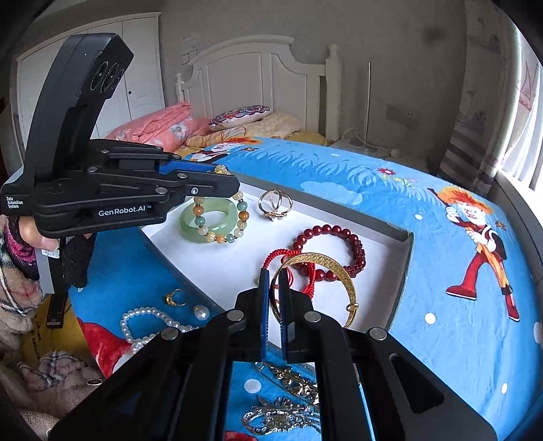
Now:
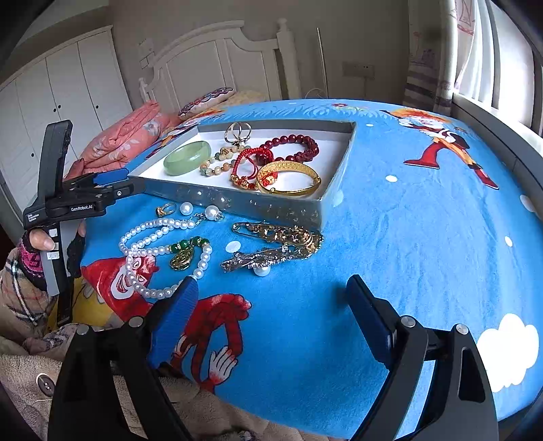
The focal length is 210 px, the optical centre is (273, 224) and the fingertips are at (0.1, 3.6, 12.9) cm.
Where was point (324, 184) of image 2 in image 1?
[363, 322]
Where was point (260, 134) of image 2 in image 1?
[300, 209]
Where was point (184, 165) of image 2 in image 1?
[204, 236]
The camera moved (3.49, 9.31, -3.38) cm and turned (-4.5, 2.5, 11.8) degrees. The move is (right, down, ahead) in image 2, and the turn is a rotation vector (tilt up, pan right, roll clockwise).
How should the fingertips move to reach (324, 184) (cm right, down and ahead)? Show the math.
Match in image 1: (363, 322)
Lens distortion: too large to triangulate
Depth by eye ≈ 19.3 cm
Right of the camera ≈ 4.9 cm
Down from the camera ≈ -3.8 cm
Offset = (right, down, depth) - fingertips = (4.9, -3.8, 19.3) - (0.1, 3.6, 12.9) = (4.8, -7.4, 6.4) cm
Between the fingers? no
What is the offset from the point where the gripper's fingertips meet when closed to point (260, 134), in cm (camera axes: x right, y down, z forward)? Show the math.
Match in image 1: (300, 209)
Lens distortion: too large to triangulate
Depth by eye ≈ 30.7 cm
Right of the camera ≈ -2.0 cm
Down from the camera ≈ -14.2 cm
Offset = (right, down, depth) - fingertips = (-2.0, -14.2, 30.7) - (0.1, 3.6, 12.9) = (-2.1, -17.8, 17.8) cm
Between the fingers? no
